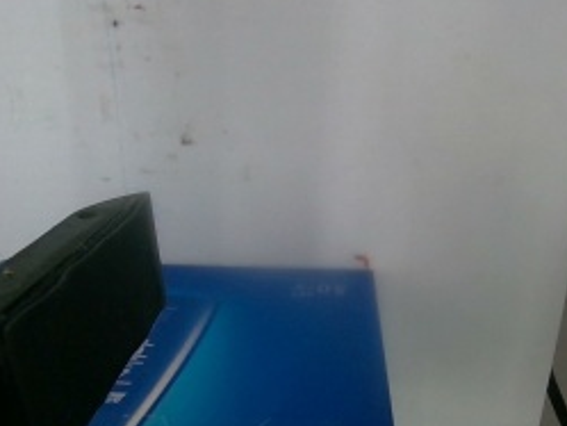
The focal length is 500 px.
nearer the camera, the point at (260, 64) or the point at (511, 347):
the point at (260, 64)
nearer the camera, the point at (424, 413) or the point at (301, 162):
the point at (301, 162)
point-to-point distance the point at (260, 64)–the point at (490, 326):
238 mm
camera-to-point at (14, 215) distance:
342 mm
line length the point at (511, 347) to the point at (301, 162):
204 mm
the point at (490, 326) depth (from camera):
339 mm
